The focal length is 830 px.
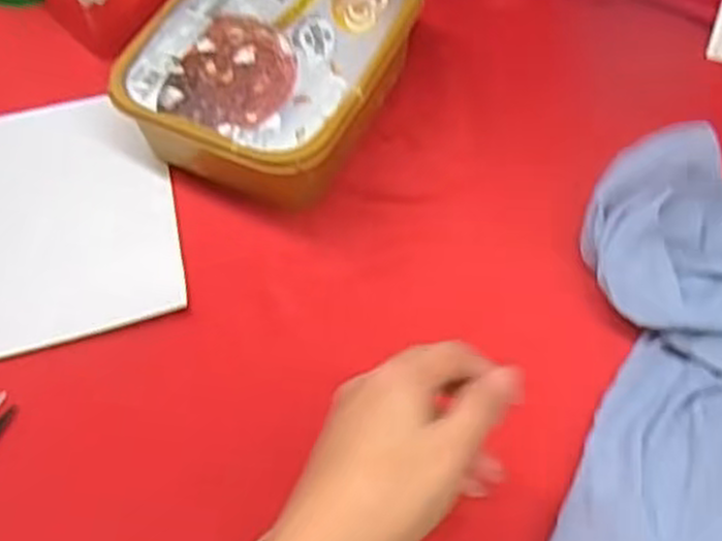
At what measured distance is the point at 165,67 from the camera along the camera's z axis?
556 millimetres

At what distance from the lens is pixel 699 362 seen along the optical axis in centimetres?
48.7

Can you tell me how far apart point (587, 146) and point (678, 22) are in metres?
0.129

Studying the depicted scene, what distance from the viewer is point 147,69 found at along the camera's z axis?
1.819ft

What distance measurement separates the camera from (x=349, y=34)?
0.561 metres

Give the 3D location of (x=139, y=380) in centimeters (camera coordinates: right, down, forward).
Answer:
(-13.8, 6.7, 52.4)

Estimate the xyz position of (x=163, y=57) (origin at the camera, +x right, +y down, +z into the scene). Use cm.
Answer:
(-13.5, -14.7, 56.0)

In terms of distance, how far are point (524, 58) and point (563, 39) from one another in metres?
0.035

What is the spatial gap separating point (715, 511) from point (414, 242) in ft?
0.818

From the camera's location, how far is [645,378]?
0.483 metres

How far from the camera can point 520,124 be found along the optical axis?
61.7 cm

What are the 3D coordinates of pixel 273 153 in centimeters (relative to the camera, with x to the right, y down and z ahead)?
(-5.4, -7.4, 51.3)

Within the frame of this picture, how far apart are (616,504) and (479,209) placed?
0.759ft

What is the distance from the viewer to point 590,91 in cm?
62.9

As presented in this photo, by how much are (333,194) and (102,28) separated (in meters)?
0.228

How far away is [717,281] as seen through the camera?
19.65 inches

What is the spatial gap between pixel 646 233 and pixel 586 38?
0.717 feet

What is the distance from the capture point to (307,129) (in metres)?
0.524
